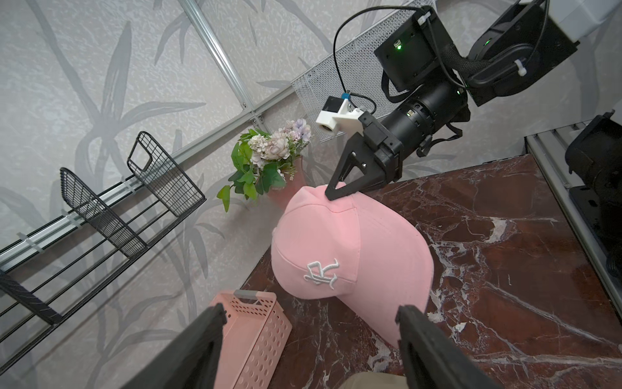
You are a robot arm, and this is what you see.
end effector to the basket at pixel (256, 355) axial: 149 millimetres
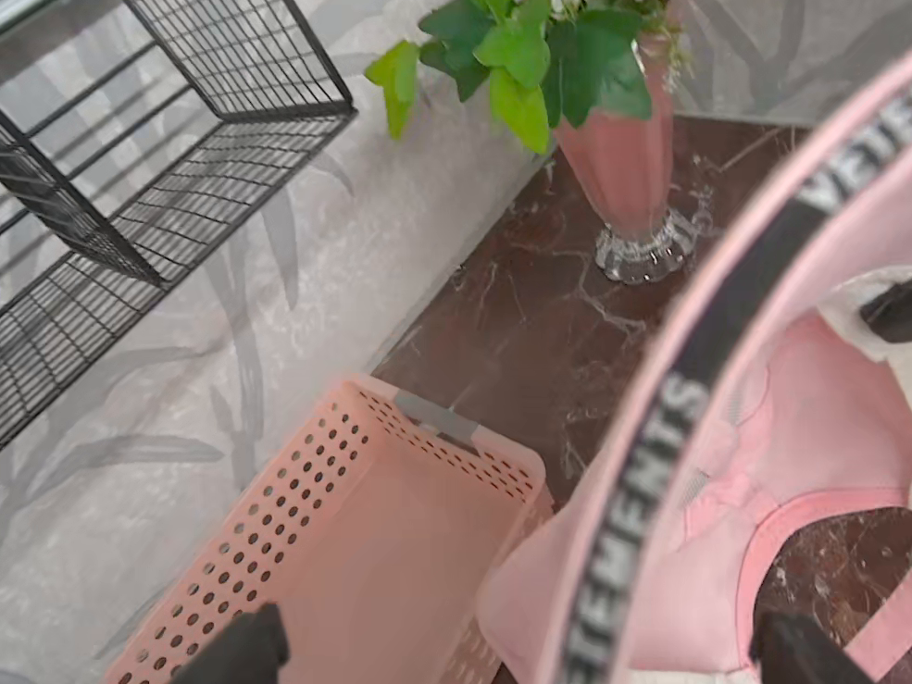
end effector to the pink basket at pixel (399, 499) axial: 315 millimetres
